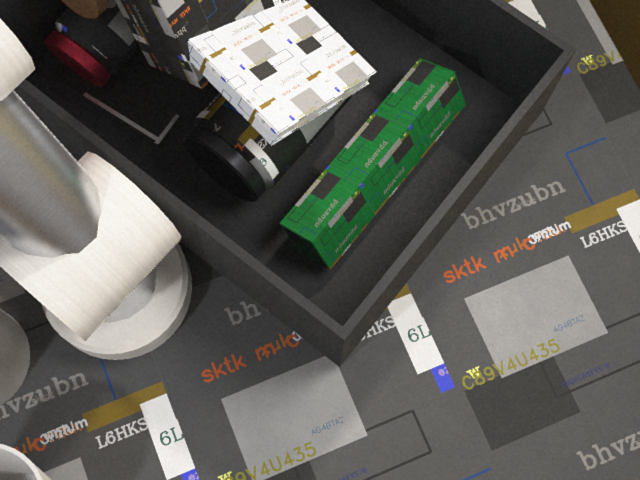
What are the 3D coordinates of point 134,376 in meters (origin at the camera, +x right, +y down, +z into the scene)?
(-0.156, 0.115, 0.791)

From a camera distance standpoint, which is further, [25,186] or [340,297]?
[340,297]

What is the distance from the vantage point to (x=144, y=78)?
2.850 feet

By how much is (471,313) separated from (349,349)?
0.388 feet

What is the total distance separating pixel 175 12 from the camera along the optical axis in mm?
690

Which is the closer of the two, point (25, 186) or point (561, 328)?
point (25, 186)

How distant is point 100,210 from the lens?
647mm

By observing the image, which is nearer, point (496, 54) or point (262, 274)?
point (262, 274)

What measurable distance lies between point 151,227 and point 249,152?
13.1 centimetres

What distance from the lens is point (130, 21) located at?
0.73 metres

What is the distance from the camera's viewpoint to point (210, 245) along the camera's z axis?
29.05 inches

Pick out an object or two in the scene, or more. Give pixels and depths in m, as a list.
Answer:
- hex key (132, 123): 0.848 m

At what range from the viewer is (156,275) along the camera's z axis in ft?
2.56

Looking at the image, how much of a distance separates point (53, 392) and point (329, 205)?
278mm

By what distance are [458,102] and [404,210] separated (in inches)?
4.21

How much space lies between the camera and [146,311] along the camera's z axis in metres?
0.77

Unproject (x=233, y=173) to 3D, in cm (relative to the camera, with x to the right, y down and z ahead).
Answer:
(-7.0, -5.4, 76.8)

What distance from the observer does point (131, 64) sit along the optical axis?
87.3 cm
